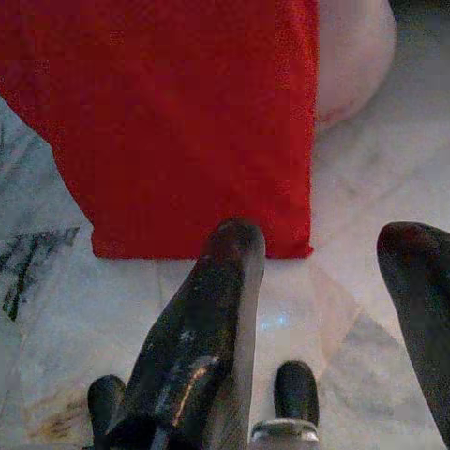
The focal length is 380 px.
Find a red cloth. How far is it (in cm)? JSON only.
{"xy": [172, 107], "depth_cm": 39.8}
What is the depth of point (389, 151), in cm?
69.0
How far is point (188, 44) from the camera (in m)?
0.354
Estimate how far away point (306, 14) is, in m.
0.378
